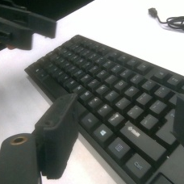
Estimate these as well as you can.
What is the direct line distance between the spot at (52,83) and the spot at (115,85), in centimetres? 10.3
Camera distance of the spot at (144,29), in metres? 0.337
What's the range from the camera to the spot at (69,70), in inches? 10.8
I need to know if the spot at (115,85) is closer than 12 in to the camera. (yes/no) Yes.
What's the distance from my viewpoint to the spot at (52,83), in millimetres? 270
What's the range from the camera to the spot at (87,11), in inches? 20.0
